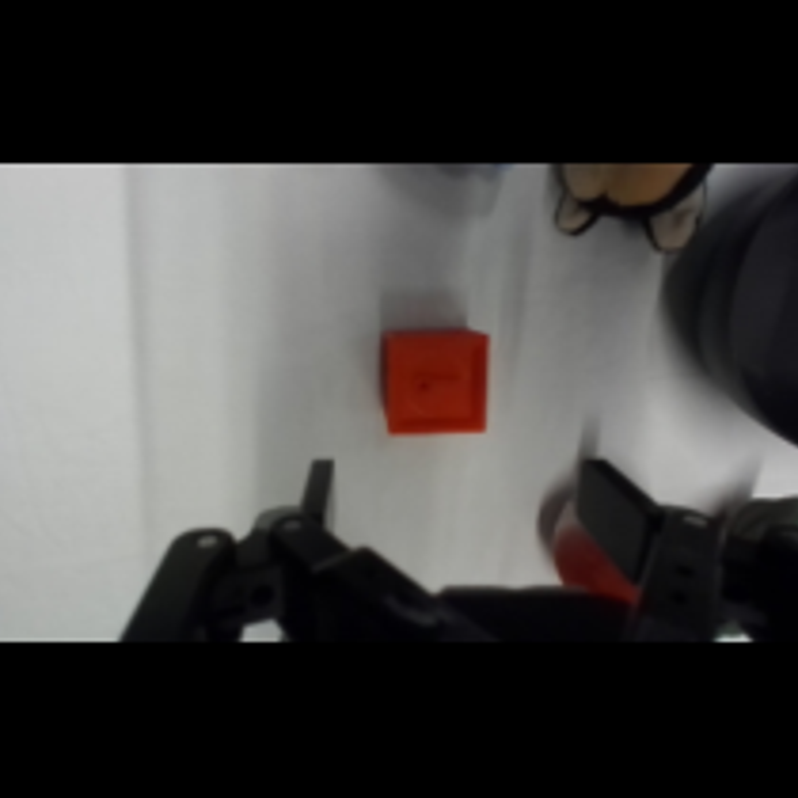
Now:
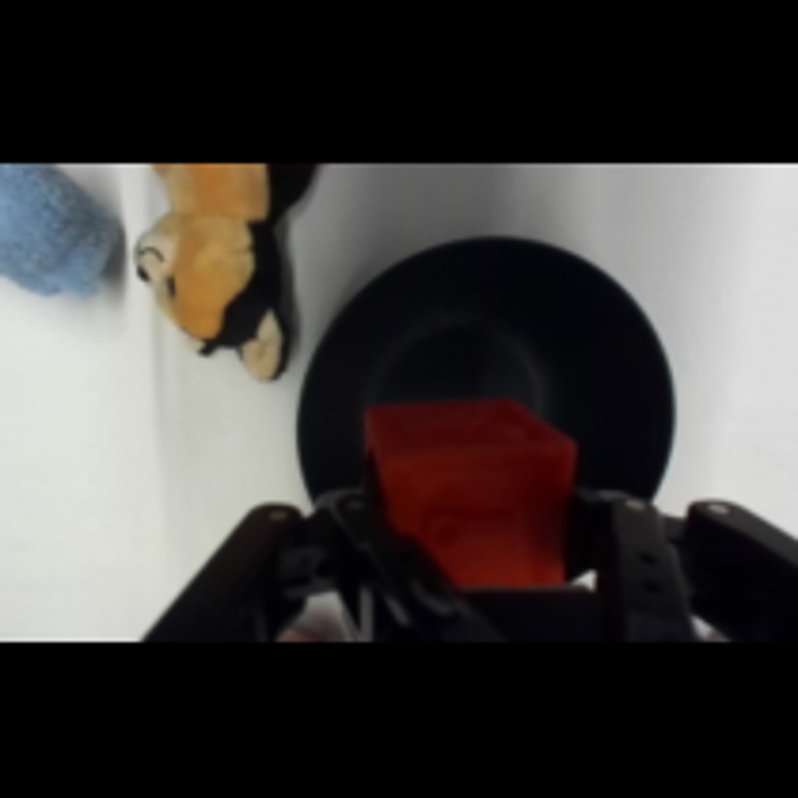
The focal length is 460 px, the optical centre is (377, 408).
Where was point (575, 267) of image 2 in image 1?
out of view
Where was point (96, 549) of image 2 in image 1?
hidden
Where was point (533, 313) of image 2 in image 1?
out of view
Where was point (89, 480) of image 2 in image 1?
hidden
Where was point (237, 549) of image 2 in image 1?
on the gripper
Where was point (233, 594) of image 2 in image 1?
on the gripper
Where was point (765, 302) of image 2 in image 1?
out of view
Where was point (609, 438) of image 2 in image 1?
out of view
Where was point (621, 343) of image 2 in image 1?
out of view
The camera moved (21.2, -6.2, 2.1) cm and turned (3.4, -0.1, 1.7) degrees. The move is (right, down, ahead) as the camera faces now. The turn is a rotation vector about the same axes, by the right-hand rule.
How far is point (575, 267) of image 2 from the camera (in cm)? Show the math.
Match in image 1: out of view, so can't triangulate
Depth ≈ 20.5 cm
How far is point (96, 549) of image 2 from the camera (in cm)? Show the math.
Match in image 1: hidden, so can't triangulate
Depth ≈ 28.8 cm
